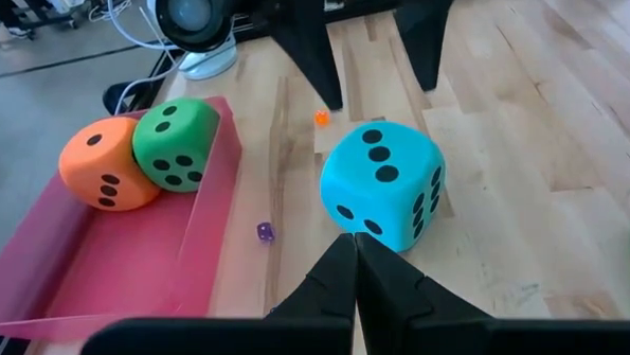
1. Tell me the distance between the camera and point (143, 287).
About 33.1 centimeters from the camera.
2. please estimate depth for point (398, 341)
6.3 centimeters or so.
3. camera to point (380, 187) distance pls
24.5 centimeters.
4. Range to point (73, 130)?
232.3 centimeters or so.
5. depth of point (318, 119)
It's 43.2 centimeters away.
